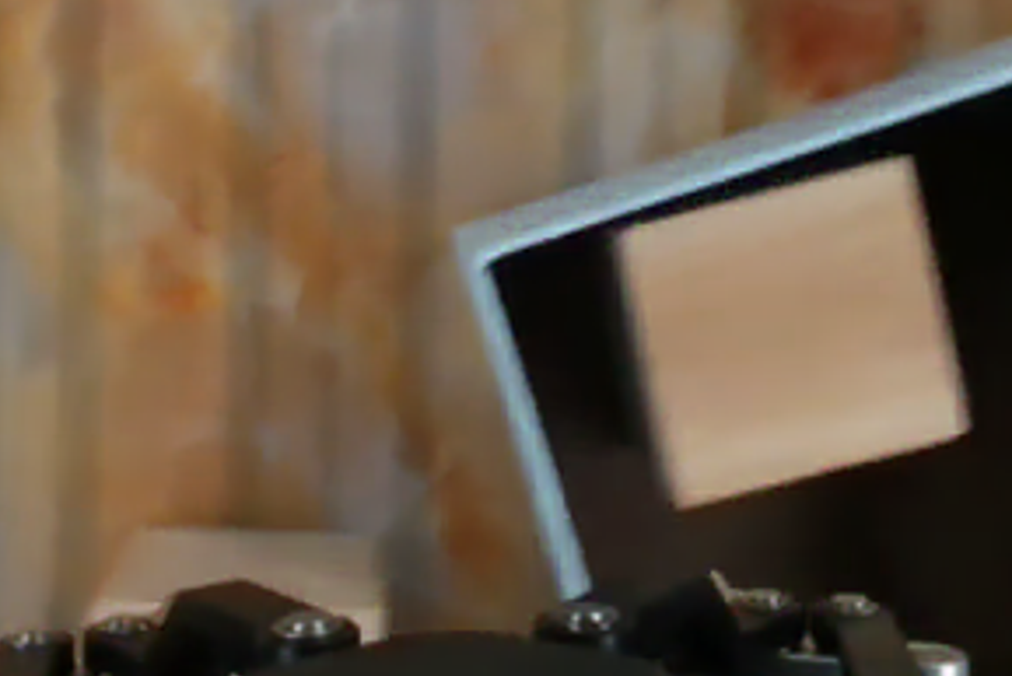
Query: how wide would u say the block near (789, 323) is
Result: approx. 6.3cm
Query: What's the depth of the block near (789, 323) in this frame?
Result: approx. 32.1cm
